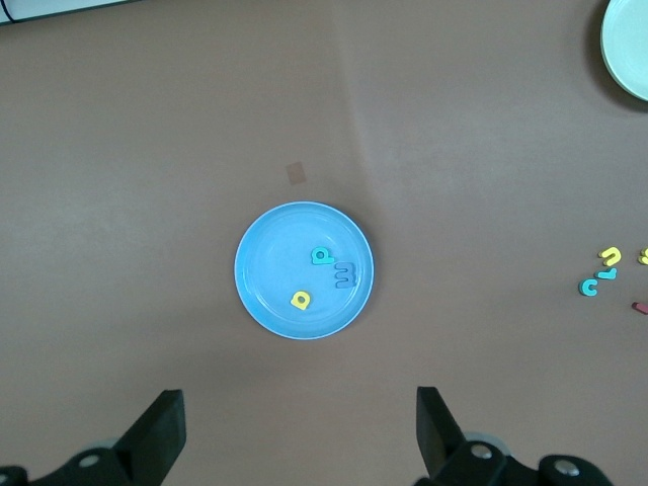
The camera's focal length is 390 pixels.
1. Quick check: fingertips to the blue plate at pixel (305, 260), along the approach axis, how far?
about 16.3 inches
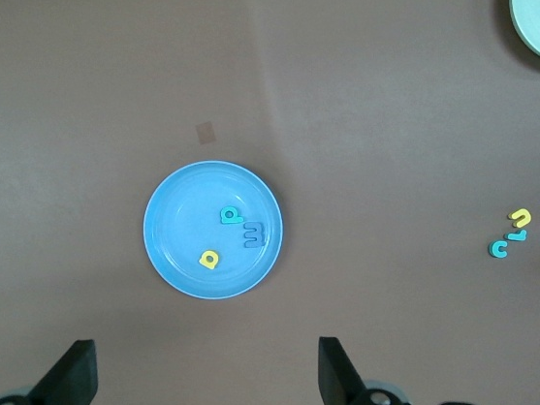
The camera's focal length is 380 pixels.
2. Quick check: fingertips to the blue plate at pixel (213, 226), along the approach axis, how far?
about 15.3 inches
